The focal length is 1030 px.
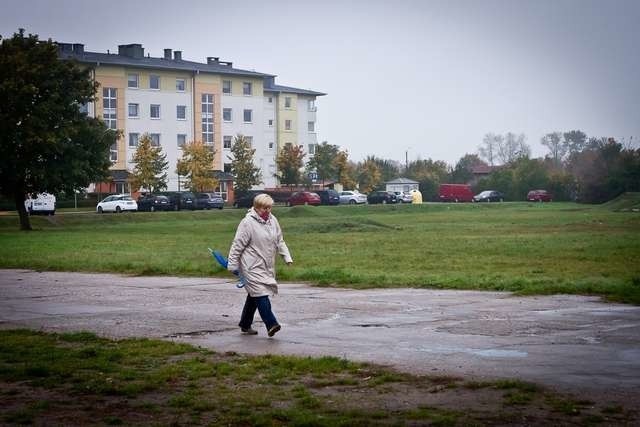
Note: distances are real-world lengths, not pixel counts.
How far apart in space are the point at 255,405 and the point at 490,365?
10.1ft

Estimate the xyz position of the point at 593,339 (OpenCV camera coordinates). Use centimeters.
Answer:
(333, 154, 1258)

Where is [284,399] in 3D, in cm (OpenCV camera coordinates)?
(-31, 163, 905)

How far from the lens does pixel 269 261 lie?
13.5 metres

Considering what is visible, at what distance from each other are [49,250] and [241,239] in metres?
23.4

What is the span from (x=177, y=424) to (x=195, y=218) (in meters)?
67.5

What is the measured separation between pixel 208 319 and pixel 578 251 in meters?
18.4

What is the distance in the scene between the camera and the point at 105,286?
21547 millimetres

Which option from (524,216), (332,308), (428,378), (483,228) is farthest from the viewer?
(524,216)

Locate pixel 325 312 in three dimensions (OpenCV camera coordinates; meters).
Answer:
(0.09, 1.55, 16.19)

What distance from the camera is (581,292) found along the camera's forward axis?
18.7m

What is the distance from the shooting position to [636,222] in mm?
53156

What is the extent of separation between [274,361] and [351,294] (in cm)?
830

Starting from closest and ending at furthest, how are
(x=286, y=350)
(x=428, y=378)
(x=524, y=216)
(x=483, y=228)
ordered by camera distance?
(x=428, y=378), (x=286, y=350), (x=483, y=228), (x=524, y=216)

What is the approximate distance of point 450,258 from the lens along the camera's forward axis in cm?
2859

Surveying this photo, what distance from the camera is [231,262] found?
13453 mm

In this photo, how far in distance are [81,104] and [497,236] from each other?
27.2m

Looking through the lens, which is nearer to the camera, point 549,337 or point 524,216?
point 549,337

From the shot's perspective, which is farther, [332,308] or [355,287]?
[355,287]

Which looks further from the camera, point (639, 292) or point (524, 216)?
point (524, 216)

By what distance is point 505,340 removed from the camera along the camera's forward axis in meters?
12.7

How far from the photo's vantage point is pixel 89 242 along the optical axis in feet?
135

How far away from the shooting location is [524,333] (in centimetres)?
1328
